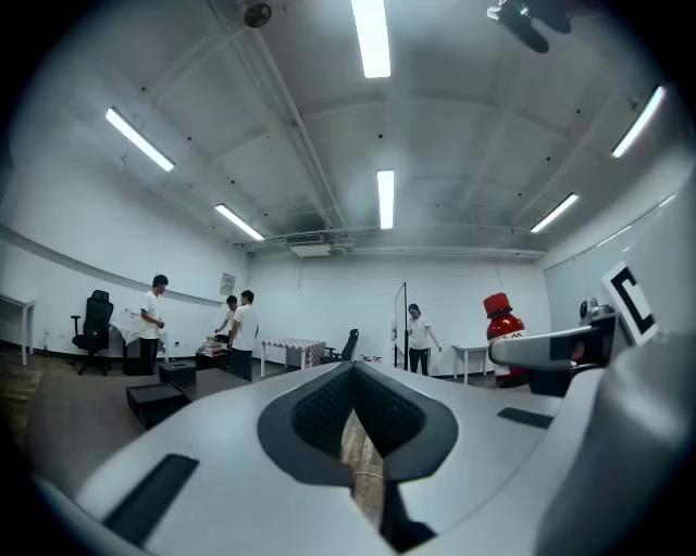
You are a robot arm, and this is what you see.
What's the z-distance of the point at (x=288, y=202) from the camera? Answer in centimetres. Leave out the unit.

334.1

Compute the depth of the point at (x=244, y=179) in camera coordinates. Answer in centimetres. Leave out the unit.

257.0

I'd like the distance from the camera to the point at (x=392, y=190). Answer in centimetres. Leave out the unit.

207.7

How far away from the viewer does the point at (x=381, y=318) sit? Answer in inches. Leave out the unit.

156.3

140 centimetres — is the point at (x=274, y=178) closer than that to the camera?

Nope.

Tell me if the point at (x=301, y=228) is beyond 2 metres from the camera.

Yep.

